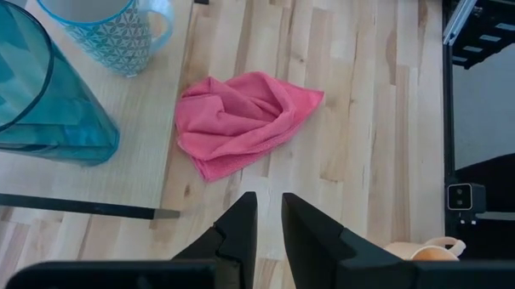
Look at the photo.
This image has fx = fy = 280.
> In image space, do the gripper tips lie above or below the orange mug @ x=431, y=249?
above
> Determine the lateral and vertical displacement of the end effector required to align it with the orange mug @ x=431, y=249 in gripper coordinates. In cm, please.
right: 24.8cm, down: 19.6cm
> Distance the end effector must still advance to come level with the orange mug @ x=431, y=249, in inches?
8.5in
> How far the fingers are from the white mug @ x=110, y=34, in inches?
8.9in
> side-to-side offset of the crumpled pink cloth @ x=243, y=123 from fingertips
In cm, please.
left: 1.5cm
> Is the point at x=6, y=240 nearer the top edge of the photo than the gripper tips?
no
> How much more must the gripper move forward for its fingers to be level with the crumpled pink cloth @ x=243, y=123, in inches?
13.6in
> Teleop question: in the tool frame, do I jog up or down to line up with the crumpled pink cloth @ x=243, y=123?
down
